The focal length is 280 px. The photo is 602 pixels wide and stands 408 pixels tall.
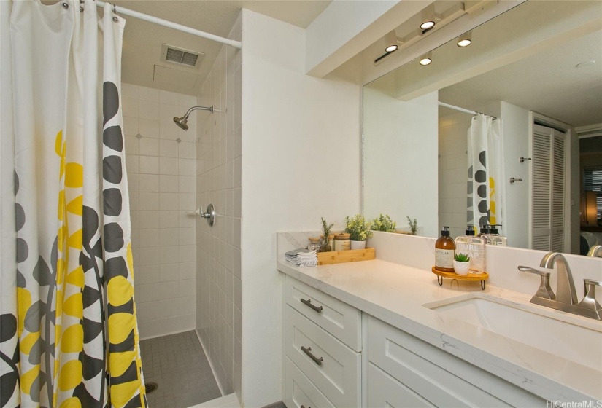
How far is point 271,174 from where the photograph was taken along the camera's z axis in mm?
1544

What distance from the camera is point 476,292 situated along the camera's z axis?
1.05 m

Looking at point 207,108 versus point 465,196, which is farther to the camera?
point 207,108

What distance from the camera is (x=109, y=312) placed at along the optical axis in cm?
119

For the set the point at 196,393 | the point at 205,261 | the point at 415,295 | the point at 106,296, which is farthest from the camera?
the point at 205,261

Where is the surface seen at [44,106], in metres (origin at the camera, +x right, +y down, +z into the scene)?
(-1.06, -0.40, 1.17)

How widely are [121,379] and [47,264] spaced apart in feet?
1.84

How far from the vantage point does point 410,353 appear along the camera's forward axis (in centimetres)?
82

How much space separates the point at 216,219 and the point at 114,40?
1.12 m

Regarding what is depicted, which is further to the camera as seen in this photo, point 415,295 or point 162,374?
point 162,374

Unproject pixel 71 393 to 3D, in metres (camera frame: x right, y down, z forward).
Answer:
(-0.93, 0.77, 1.15)

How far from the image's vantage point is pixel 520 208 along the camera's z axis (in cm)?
109

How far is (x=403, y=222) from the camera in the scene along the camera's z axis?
1632 mm

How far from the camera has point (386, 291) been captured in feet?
3.46

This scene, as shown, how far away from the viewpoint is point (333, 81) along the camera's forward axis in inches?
68.8

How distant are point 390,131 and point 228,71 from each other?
105 centimetres

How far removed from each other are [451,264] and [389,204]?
640 mm

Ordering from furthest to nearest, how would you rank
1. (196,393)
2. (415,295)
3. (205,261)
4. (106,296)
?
(205,261) → (196,393) → (106,296) → (415,295)

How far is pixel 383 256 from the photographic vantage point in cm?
167

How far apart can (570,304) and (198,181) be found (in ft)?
8.34

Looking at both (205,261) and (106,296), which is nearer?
(106,296)

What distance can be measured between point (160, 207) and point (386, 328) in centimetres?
228

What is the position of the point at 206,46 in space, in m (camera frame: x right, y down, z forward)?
(-0.61, -1.01, 1.82)
